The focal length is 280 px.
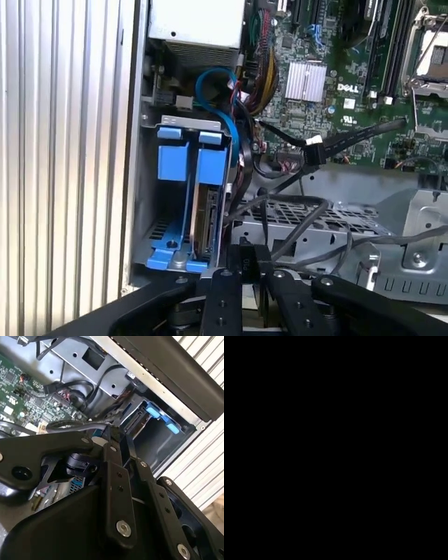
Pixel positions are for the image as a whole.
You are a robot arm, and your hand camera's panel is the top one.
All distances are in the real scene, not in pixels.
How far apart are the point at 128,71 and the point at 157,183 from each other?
15.7 cm

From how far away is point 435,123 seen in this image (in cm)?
33.9

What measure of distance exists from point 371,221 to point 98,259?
0.36 meters

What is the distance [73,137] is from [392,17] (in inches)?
15.73

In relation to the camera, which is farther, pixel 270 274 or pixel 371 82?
pixel 371 82

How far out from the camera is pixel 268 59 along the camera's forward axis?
9.86 inches

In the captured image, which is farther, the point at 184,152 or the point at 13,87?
the point at 13,87

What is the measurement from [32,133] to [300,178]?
345mm

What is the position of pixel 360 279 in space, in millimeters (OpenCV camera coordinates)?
(118, 94, 237)

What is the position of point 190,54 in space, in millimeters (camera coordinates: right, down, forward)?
(-26, -91, 216)

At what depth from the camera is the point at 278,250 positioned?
0.905 ft

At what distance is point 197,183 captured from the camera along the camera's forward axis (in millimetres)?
214

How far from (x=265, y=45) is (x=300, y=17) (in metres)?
0.10

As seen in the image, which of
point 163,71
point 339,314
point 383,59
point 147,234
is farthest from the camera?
point 383,59

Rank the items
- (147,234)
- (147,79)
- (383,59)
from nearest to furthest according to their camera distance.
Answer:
(147,79) → (147,234) → (383,59)

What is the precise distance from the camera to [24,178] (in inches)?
14.28

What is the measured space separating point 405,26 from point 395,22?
33 millimetres

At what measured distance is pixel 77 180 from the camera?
0.36 meters

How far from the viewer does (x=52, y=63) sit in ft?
1.12

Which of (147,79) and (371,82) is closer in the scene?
(147,79)

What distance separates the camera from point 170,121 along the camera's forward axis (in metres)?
0.20

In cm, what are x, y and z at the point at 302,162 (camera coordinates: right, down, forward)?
(9.6, -1.1, 33.9)

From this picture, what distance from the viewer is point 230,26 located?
184 mm
